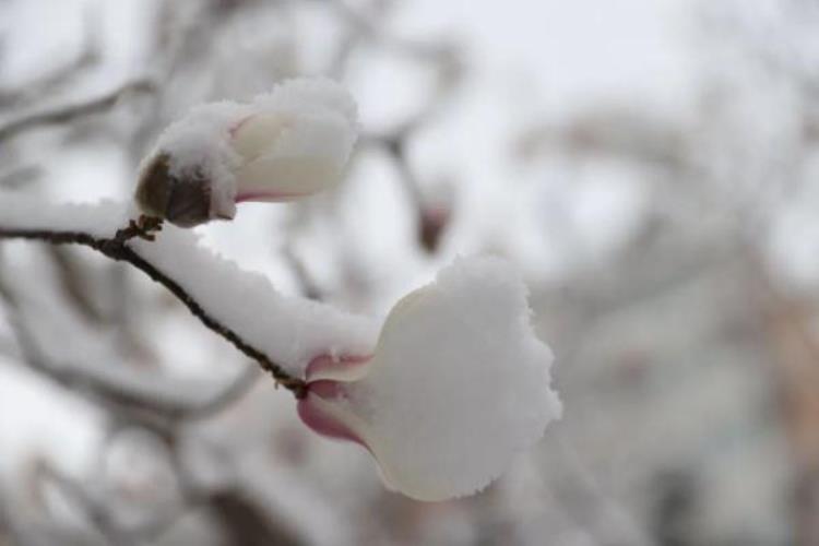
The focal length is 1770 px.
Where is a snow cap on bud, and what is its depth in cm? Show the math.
Position in the image: (442, 384)
Edges: (361, 443), (527, 321)
Size in the image = √((527 - 361)² + (443 - 321)²) = 206 px
Real size ≈ 5.4 cm
Depth = focal length × real size / size in the image = 1770 × 5.4 / 206 = 46.4 cm
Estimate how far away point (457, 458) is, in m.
0.464
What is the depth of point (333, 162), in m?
0.462
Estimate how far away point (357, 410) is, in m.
0.483
